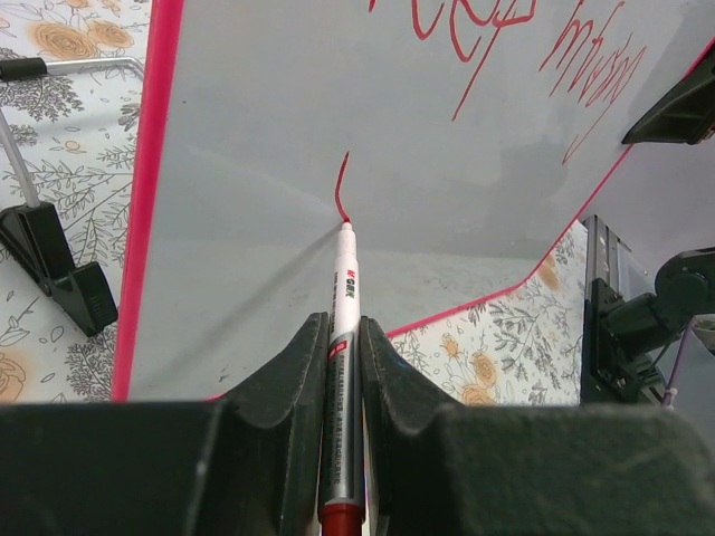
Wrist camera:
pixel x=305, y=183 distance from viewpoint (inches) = 7
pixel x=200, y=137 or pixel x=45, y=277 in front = pixel x=200, y=137
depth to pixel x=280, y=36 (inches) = 5
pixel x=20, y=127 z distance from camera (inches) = 10
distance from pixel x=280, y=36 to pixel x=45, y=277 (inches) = 7
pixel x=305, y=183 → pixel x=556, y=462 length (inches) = 6
